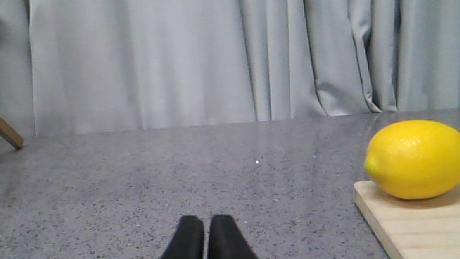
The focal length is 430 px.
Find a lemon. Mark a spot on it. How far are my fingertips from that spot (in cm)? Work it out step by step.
Where the fingertips would meet: at (205, 245), depth ≈ 11.6 cm
Lemon: at (417, 158), depth ≈ 33.2 cm
Ahead = object depth − fingertip depth = 33.2 − 11.6 = 21.6 cm
Right of the fingertips ≈ 16.1 cm
Down from the fingertips ≈ -0.6 cm
Total distance = √(ahead² + right² + down²) = √(21.6² + 16.1² + (-0.6)²) = 26.9 cm
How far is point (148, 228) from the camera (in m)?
0.394
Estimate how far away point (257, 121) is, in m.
0.736
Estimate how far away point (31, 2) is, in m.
0.685
